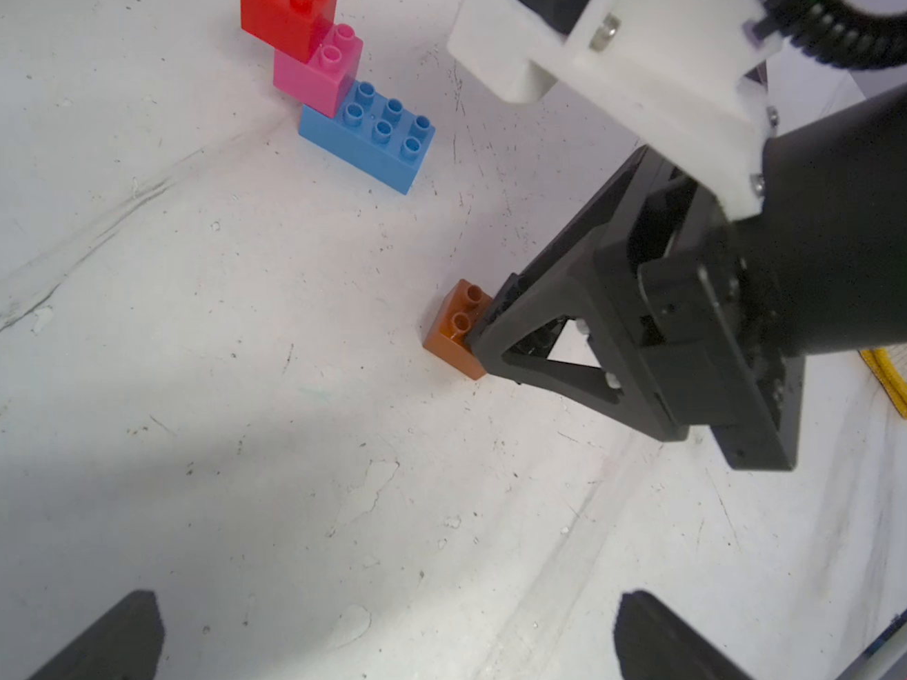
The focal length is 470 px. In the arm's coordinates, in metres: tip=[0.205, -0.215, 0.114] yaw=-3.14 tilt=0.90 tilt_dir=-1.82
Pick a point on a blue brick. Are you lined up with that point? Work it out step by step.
Blue brick: pixel (375, 135)
Going straight down, the gripper lands at: (321, 592)
Gap right in the image ≈ 0.009 m
Gap up in the image ≈ 0.191 m
Image right, in the arm's axes = (cos(yaw), sin(yaw)) = (cos(-3.14), sin(-3.14)) = (-1.000, -0.002)
Image up, in the arm's axes = (-sin(yaw), cos(yaw)) = (0.002, -1.000)
Move = gap right × image right + gap up × image up = 0.009 × (-1.000, -0.002) + 0.191 × (0.002, -1.000) = (-0.009, -0.191) m
New position = tip + move = (0.205, -0.215) + (-0.009, -0.191) = (0.196, -0.406) m
Length of the move = √((-0.009)² + (-0.191)²) = 0.191 m
Lined up (within 0.02 m)? 0.191 ≥ 0.02, so no
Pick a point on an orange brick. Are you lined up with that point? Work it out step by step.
Orange brick: pixel (467, 302)
Going straight down, the gripper lands at: (321, 592)
Gap right in the image ≈ 0.058 m
Gap up in the image ≈ 0.116 m
Image right, in the arm's axes = (cos(yaw), sin(yaw)) = (cos(-3.14), sin(-3.14)) = (-1.000, -0.002)
Image up, in the arm's axes = (-sin(yaw), cos(yaw)) = (0.002, -1.000)
Move = gap right × image right + gap up × image up = 0.058 × (-1.000, -0.002) + 0.116 × (0.002, -1.000) = (-0.058, -0.116) m
New position = tip + move = (0.205, -0.215) + (-0.058, -0.116) = (0.147, -0.331) m
Length of the move = √((-0.058)² + (-0.116)²) = 0.130 m
Lined up (within 0.02 m)? 0.130 ≥ 0.02, so no
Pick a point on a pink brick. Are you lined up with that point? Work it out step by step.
Pink brick: pixel (316, 81)
Going straight down, the gripper lands at: (321, 592)
Gap right in the image ≈ -0.023 m
Gap up in the image ≈ 0.198 m
Image right, in the arm's axes = (cos(yaw), sin(yaw)) = (cos(-3.14), sin(-3.14)) = (-1.000, -0.002)
Image up, in the arm's axes = (-sin(yaw), cos(yaw)) = (0.002, -1.000)
Move = gap right × image right + gap up × image up = -0.023 × (-1.000, -0.002) + 0.198 × (0.002, -1.000) = (0.023, -0.198) m
New position = tip + move = (0.205, -0.215) + (0.023, -0.198) = (0.228, -0.413) m
Length of the move = √(0.023² + (-0.198)²) = 0.199 m
Lined up (within 0.02 m)? 0.199 ≥ 0.02, so no
